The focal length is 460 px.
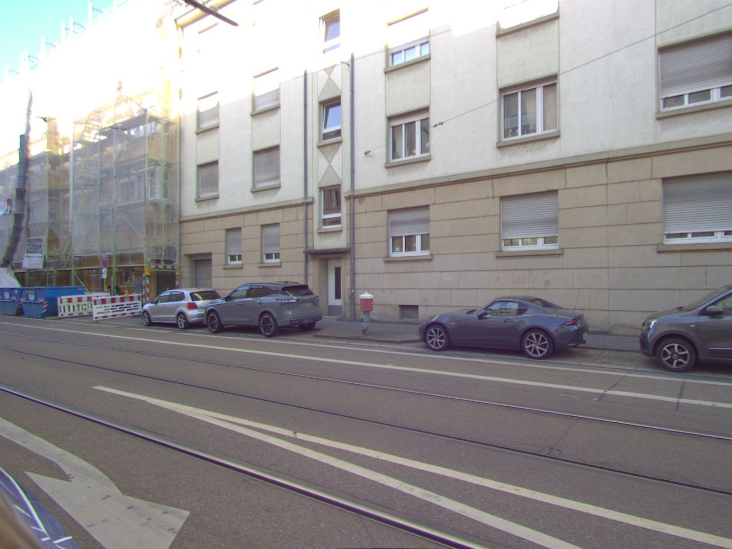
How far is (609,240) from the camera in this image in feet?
38.3

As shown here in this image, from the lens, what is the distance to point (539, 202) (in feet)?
42.5

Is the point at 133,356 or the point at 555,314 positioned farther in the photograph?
the point at 133,356

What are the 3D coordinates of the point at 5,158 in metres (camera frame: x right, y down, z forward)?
(-25.52, -7.98, 33.63)

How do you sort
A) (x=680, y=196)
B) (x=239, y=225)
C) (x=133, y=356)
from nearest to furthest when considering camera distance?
(x=133, y=356), (x=680, y=196), (x=239, y=225)

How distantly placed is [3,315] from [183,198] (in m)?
13.2

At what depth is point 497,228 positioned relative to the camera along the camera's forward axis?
44.4ft

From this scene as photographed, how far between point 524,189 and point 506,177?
2.15 ft

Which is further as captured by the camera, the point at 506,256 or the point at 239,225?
the point at 239,225

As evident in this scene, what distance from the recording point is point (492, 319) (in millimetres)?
9750

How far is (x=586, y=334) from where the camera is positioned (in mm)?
9211

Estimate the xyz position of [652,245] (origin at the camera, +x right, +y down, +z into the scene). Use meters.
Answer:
(7.19, -0.70, 11.11)

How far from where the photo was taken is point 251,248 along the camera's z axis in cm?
2028

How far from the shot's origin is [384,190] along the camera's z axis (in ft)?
52.1

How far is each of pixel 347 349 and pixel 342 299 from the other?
19.1ft

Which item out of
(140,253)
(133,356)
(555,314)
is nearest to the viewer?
(555,314)

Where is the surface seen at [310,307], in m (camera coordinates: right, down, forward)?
(-1.70, 1.01, 14.35)

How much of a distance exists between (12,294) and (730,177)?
105 feet

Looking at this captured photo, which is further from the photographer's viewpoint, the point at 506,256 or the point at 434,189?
the point at 434,189

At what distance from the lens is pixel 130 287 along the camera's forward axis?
26.3 metres

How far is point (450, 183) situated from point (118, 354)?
1023 centimetres

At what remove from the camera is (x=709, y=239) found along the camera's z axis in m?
10.6

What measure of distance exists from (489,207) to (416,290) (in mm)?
3588
